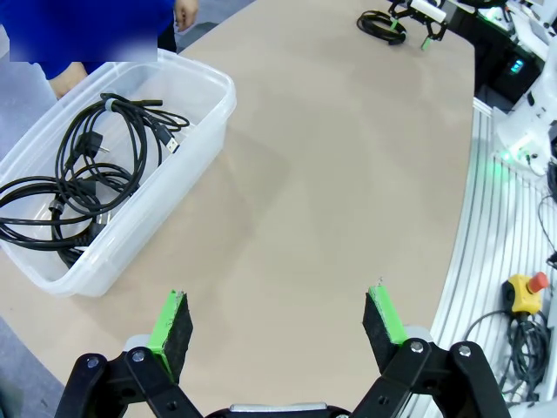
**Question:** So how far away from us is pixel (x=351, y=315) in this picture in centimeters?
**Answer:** about 37.4 cm

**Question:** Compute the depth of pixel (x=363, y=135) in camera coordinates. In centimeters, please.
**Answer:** about 50.6 cm

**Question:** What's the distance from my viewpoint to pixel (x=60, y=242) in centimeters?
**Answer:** about 28.9 cm

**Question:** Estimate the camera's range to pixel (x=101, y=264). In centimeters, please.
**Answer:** about 27.1 cm

